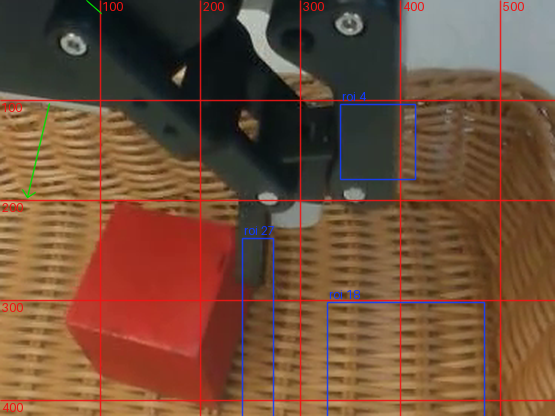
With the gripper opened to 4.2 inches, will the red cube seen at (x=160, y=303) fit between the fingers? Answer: yep
